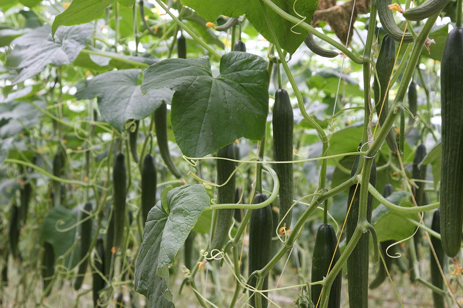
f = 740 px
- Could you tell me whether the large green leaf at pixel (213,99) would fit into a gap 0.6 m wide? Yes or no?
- Yes.
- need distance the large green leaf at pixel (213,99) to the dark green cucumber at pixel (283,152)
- 0.20 m.
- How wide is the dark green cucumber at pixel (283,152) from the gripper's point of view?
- 0.04 m.
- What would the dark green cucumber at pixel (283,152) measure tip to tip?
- 0.29 m.
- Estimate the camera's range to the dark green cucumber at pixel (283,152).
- 1.52 m.
